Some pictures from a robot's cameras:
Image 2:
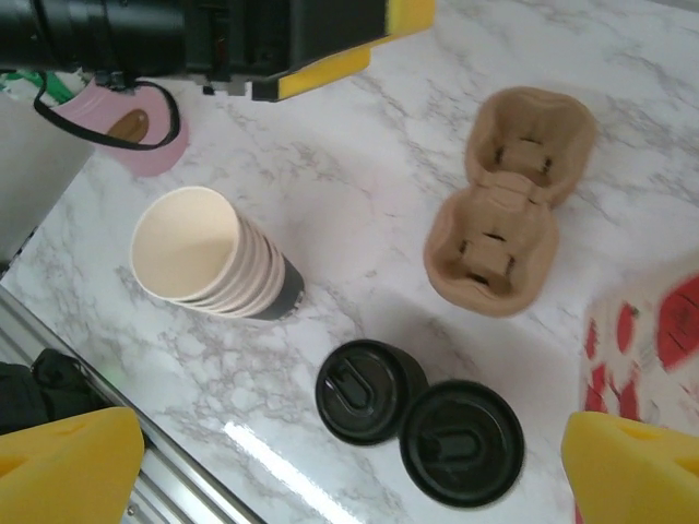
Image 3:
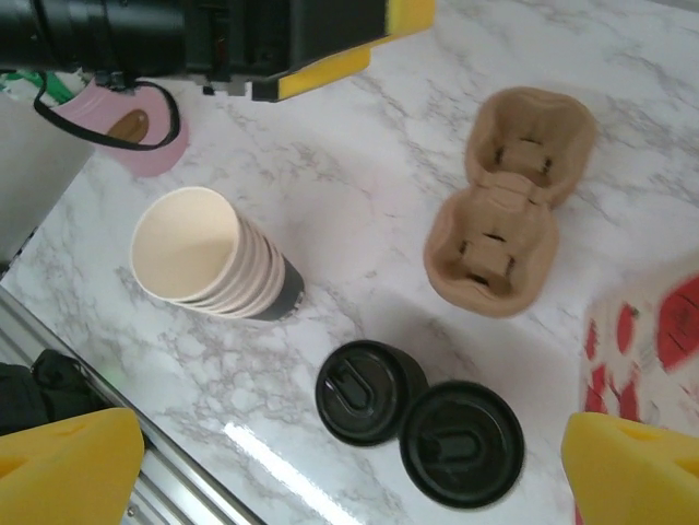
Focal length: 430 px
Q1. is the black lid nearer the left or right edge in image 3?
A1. right

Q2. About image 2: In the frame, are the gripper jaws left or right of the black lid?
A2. left

